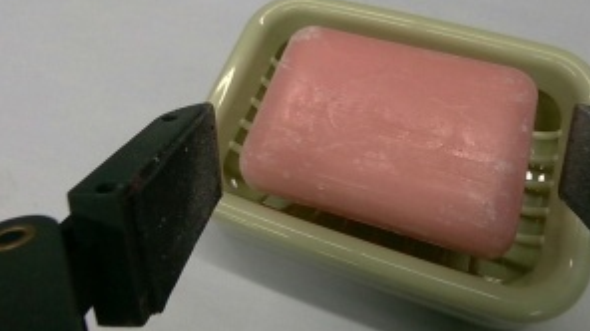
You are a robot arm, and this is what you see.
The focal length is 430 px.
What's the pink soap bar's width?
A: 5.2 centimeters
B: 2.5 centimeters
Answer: A
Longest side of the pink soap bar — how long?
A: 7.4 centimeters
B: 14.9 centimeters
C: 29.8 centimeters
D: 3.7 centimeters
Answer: A
